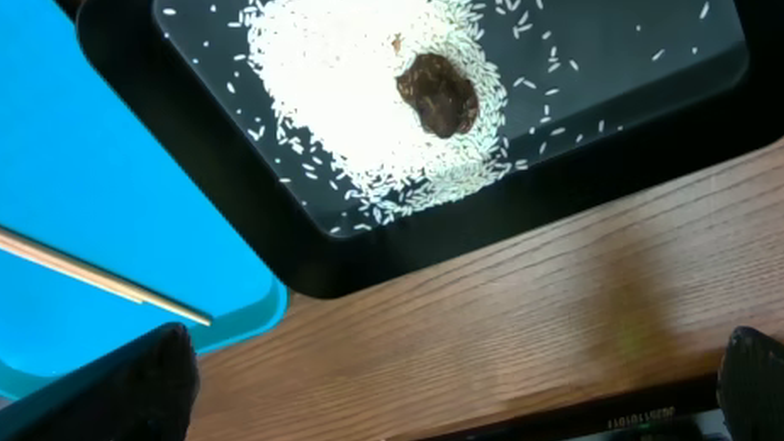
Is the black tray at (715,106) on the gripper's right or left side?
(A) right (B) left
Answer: (A) right
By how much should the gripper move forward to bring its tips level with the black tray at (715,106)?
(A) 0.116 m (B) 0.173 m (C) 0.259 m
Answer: (B) 0.173 m
